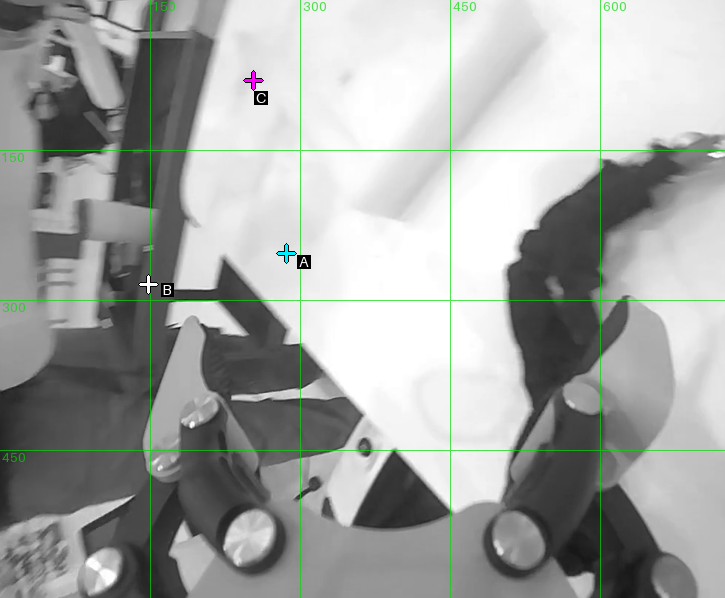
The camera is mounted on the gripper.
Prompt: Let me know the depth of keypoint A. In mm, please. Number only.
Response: 381

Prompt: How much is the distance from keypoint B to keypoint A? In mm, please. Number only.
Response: 464

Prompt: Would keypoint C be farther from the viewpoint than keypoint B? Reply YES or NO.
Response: NO

